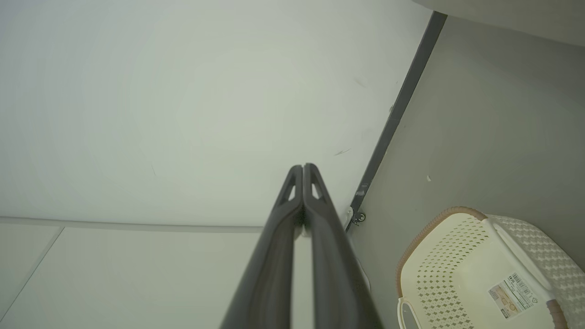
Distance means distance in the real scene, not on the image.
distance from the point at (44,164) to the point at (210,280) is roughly 687 millimetres
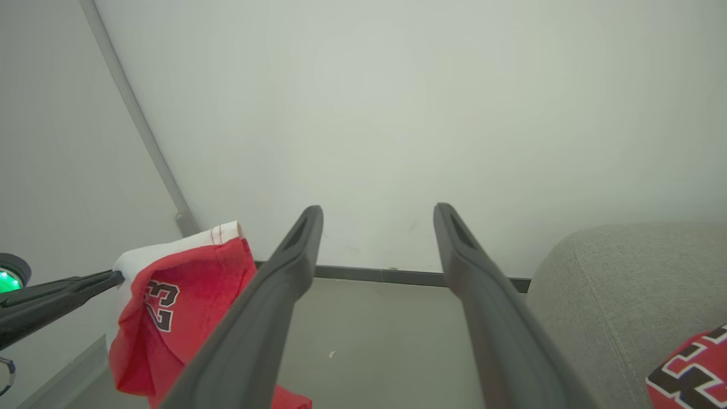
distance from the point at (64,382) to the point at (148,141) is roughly 613 millimetres
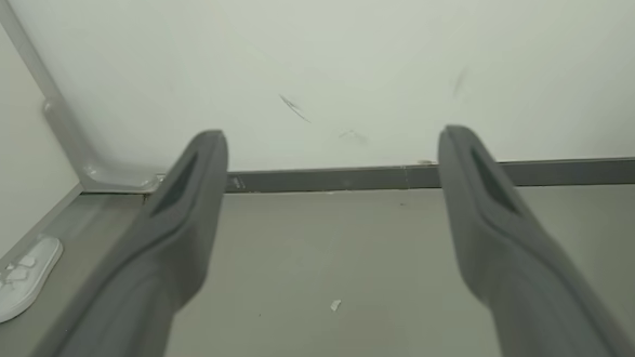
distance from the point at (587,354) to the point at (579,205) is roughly 769 millimetres
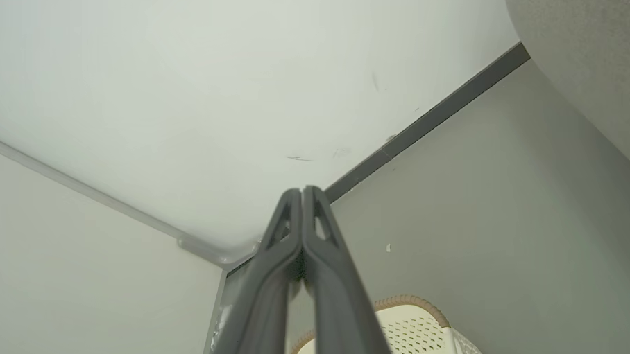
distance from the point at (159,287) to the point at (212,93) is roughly 532 millimetres
